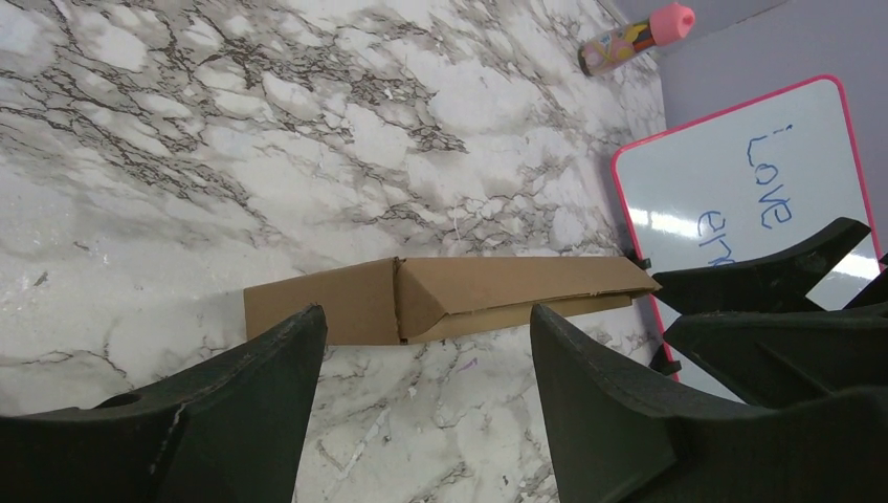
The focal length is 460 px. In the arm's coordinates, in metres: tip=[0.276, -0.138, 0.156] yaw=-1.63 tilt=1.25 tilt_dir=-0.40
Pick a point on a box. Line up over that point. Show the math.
Box: at (396, 301)
Going straight down, the gripper lands at: (396, 317)
Gap right in the image ≈ 0.001 m
Gap up in the image ≈ 0.006 m
Image right, in the arm's axes = (cos(yaw), sin(yaw)) = (cos(-1.63), sin(-1.63)) = (-0.059, -0.998)
Image up, in the arm's axes = (-sin(yaw), cos(yaw)) = (0.998, -0.059)
Move = gap right × image right + gap up × image up = 0.001 × (-0.059, -0.998) + 0.006 × (0.998, -0.059) = (0.006, -0.001) m
New position = tip + move = (0.276, -0.138) + (0.006, -0.001) = (0.282, -0.139) m
Length of the move = √(0.006² + (-0.001)²) = 0.006 m
Lined up before moving (within 0.02 m)? 0.006 < 0.02, so yes
